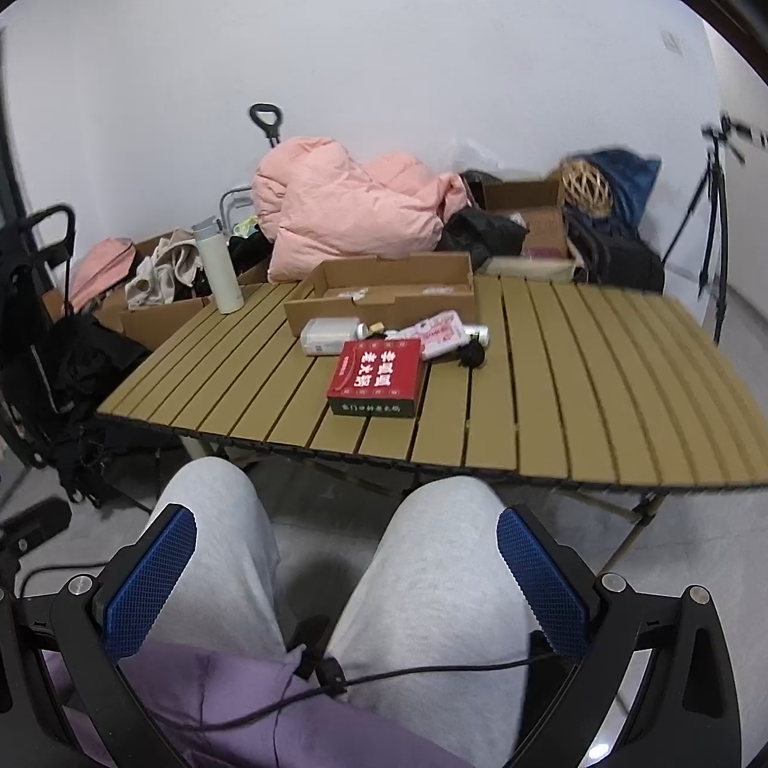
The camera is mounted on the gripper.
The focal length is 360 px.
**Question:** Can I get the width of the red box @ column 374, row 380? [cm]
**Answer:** Just about 10.5 centimetres.

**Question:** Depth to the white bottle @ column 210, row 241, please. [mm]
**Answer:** Maybe 668 millimetres.

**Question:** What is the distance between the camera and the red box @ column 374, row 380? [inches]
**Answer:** Close to 17.0 inches.

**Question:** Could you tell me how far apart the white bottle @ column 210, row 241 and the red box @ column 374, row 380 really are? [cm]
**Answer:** The distance is about 50.0 centimetres.

